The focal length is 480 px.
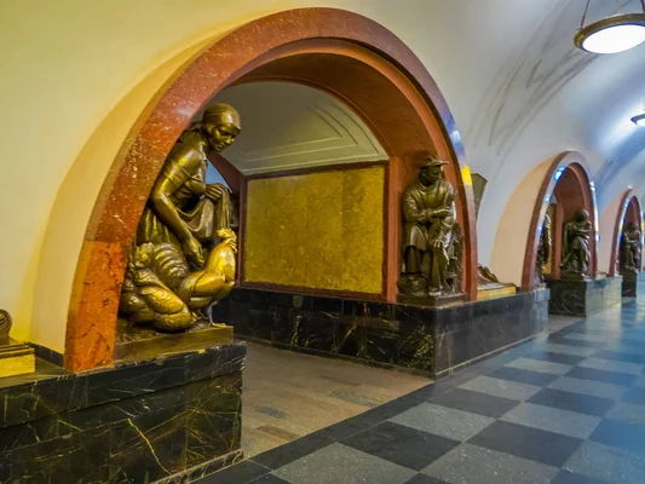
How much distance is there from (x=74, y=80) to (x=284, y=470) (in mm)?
2411

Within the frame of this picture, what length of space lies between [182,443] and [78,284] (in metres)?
0.98

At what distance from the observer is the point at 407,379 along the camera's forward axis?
460cm

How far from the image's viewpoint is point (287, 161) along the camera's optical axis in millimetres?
5619

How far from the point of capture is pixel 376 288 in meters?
5.08

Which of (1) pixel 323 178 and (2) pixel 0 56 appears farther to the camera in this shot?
(1) pixel 323 178

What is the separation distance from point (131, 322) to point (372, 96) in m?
3.13

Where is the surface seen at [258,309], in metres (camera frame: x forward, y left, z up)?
(5.93, 0.80, -0.84)

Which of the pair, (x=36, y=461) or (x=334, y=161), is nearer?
(x=36, y=461)

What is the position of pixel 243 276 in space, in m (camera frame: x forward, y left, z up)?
(6.18, 1.02, -0.45)

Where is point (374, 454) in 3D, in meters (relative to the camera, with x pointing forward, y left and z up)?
(2.86, -0.31, -1.27)

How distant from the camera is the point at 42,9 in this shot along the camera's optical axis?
2300mm

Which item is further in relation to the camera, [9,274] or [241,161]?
[241,161]

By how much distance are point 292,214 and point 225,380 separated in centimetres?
321

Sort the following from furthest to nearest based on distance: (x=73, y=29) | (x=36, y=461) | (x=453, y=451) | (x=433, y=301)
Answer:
(x=433, y=301) → (x=453, y=451) → (x=73, y=29) → (x=36, y=461)

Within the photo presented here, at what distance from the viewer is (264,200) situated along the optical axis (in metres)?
5.99

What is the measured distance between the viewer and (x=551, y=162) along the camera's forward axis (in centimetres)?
799

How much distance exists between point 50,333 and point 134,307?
418mm

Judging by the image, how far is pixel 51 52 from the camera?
7.92ft

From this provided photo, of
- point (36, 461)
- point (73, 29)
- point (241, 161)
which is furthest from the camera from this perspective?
point (241, 161)

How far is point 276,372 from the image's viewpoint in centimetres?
467

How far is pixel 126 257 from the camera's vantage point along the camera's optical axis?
2.36 m

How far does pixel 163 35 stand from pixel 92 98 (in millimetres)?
562
